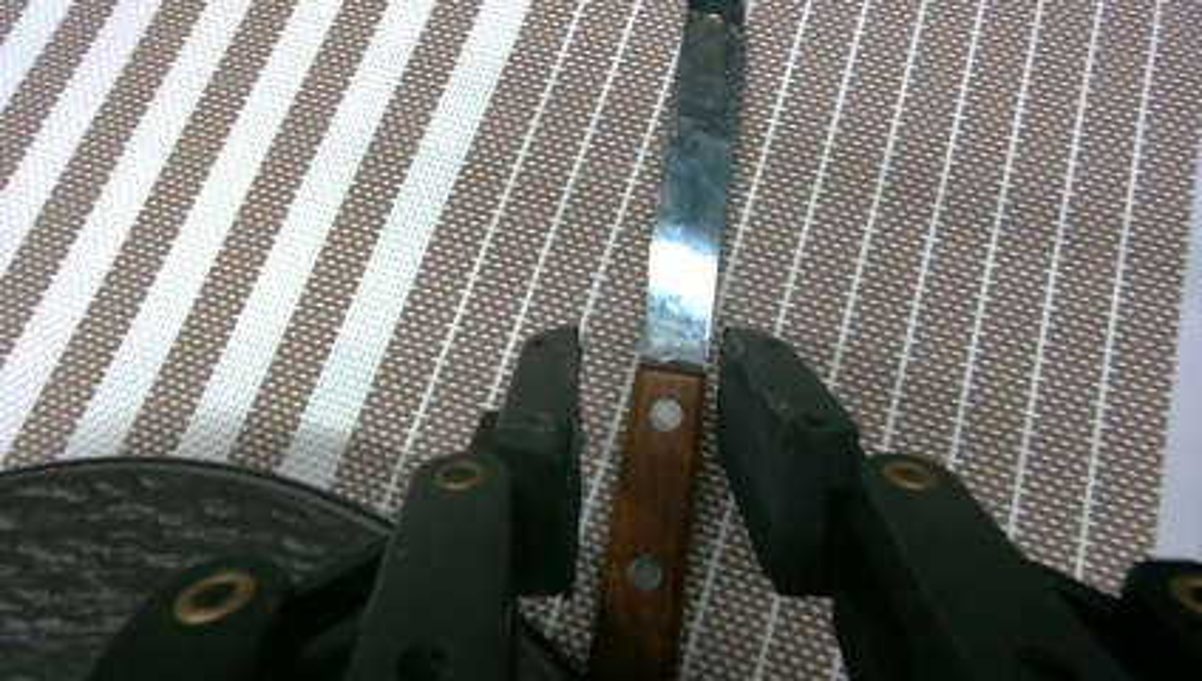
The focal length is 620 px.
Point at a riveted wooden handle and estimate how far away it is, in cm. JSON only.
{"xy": [639, 611], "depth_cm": 8.9}
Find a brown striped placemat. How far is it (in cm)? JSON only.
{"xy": [327, 194], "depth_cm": 13.8}
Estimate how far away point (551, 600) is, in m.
0.12
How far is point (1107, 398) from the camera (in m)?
0.12
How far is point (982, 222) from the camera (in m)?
0.13
